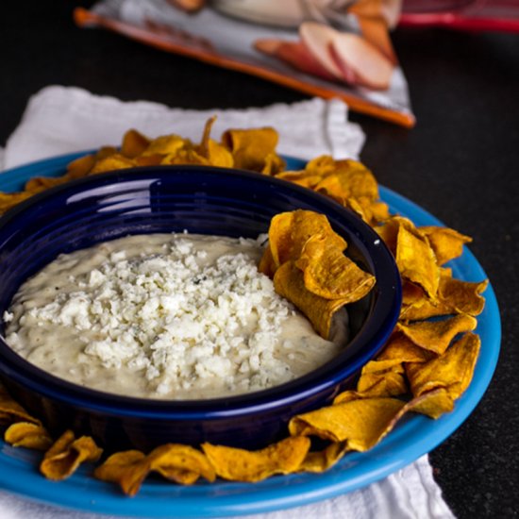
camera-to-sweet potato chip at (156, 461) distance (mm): 536
